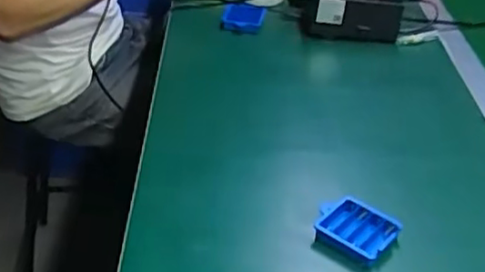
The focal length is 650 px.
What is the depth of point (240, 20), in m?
1.07
